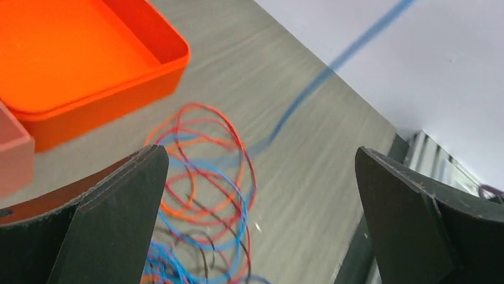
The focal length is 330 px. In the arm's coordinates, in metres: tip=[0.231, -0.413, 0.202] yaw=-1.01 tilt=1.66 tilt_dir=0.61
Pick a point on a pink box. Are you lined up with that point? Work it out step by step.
Pink box: at (18, 144)
Going straight down, the gripper lands at: (162, 280)
Offset right in the picture ~ -0.121 m
Offset up in the picture ~ 0.046 m
Picture right, in the arm's axes = (cos(yaw), sin(yaw)) = (cos(-1.01), sin(-1.01)) = (0.532, -0.847)
Picture up, in the arm's axes = (-sin(yaw), cos(yaw)) = (0.847, 0.532)
Move = offset right * picture right + offset up * picture up = -0.121 * (0.532, -0.847) + 0.046 * (0.847, 0.532) = (-0.025, 0.127) m
New position = tip + move = (0.231, -0.413) + (-0.025, 0.127) = (0.206, -0.286) m
Length of the move = sqrt((-0.025)**2 + 0.127**2) = 0.129 m
Lined up (within 0.02 m)? 0.129 >= 0.02, so no
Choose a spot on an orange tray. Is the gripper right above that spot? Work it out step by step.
Orange tray: at (90, 54)
Going straight down, the gripper lands at: (162, 280)
Offset right in the picture ~ -0.132 m
Offset up in the picture ~ 0.214 m
Picture right, in the arm's axes = (cos(yaw), sin(yaw)) = (cos(-1.01), sin(-1.01)) = (0.532, -0.847)
Picture up, in the arm's axes = (-sin(yaw), cos(yaw)) = (0.847, 0.532)
Move = offset right * picture right + offset up * picture up = -0.132 * (0.532, -0.847) + 0.214 * (0.847, 0.532) = (0.111, 0.226) m
New position = tip + move = (0.231, -0.413) + (0.111, 0.226) = (0.342, -0.187) m
Length of the move = sqrt(0.111**2 + 0.226**2) = 0.252 m
Lined up (within 0.02 m)? 0.252 >= 0.02, so no
